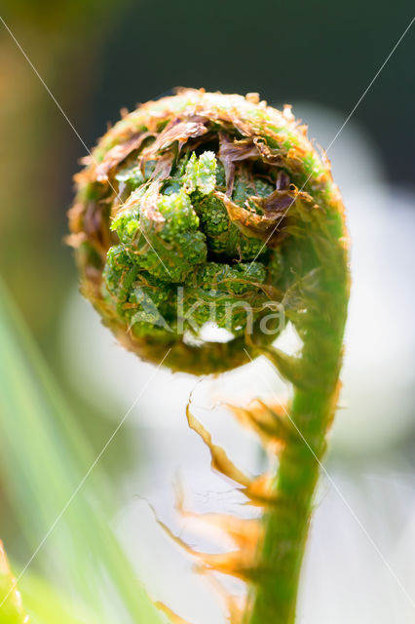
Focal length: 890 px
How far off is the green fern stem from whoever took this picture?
93 mm
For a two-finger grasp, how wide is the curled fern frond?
27 mm
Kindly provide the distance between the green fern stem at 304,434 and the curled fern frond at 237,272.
19 mm
